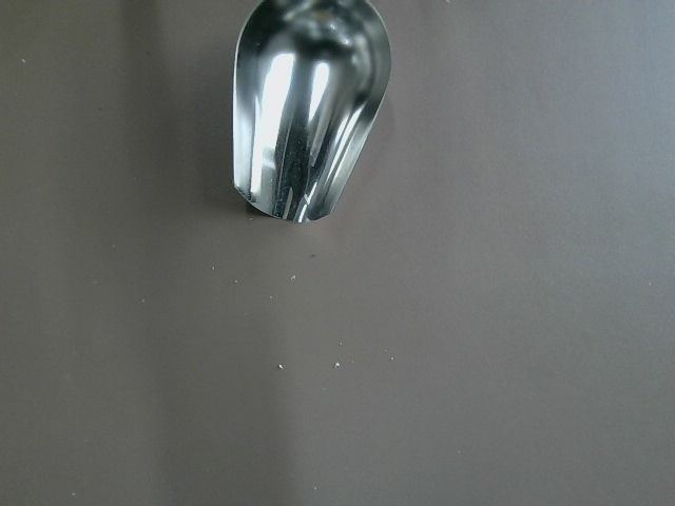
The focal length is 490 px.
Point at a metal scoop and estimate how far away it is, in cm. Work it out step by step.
Position in the image: (312, 65)
Endpoints: (234, 108), (376, 112)
Span in the image = √((376 − 234)² + (112 − 108)²) = 142 px
Physical span ≈ 8.9 cm
Depth = focal length × physical span / span in the image = 490 × 8.9 / 142 = 30.7 cm
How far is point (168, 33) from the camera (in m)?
0.339
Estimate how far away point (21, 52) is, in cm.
34.2
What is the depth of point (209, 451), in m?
0.338
